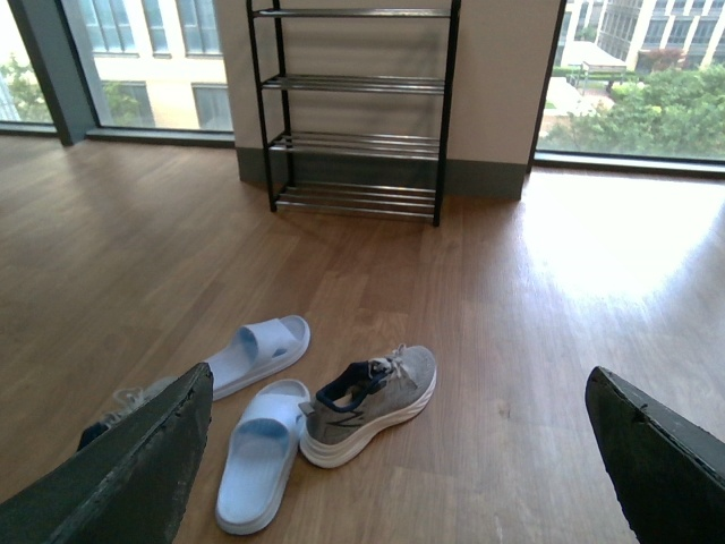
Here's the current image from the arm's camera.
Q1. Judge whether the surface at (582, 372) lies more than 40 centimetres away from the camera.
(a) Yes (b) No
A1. a

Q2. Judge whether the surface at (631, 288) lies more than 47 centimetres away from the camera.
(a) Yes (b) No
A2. a

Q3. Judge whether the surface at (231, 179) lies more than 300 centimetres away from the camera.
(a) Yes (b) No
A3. b

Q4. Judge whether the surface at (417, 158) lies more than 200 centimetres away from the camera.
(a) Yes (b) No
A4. b

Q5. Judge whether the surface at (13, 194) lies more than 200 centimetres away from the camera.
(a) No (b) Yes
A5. a

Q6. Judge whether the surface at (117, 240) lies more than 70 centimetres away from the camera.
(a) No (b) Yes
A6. b

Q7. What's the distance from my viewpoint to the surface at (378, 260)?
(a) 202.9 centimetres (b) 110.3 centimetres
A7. b

